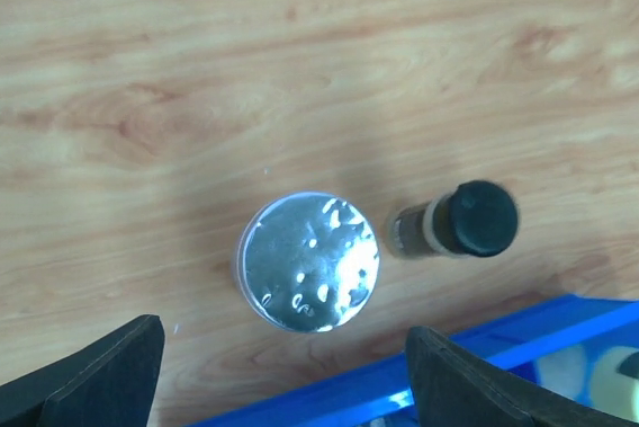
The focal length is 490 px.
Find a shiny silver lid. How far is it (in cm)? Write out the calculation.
Position in the image: (306, 251)
Edge pixels: (276, 325), (340, 198)
Size in the image = sqrt((340 - 276)^2 + (325 - 198)^2) = 142 px
Physical size ≈ 5.7 cm
Distance from the camera = focal length * physical size / size in the image = 490 * 5.7 / 142 = 19.7 cm
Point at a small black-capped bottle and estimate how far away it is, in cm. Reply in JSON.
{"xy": [462, 225], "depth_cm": 25.1}
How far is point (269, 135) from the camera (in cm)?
34.2
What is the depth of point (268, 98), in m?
0.342
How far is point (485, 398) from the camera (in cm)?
8.7
